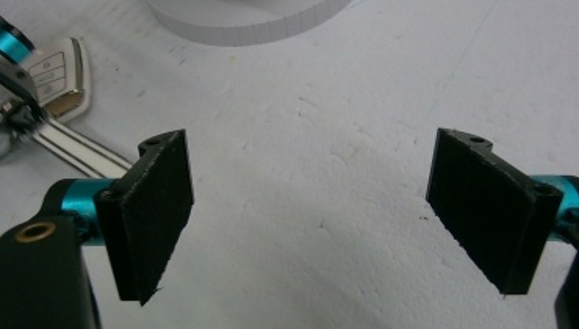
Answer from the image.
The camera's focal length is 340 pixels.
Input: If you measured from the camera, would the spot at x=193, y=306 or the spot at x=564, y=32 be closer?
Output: spot at x=193, y=306
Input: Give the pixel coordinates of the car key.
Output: x=57, y=75
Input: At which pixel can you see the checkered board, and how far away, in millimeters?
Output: not in frame
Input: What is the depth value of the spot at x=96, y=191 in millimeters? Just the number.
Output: 79
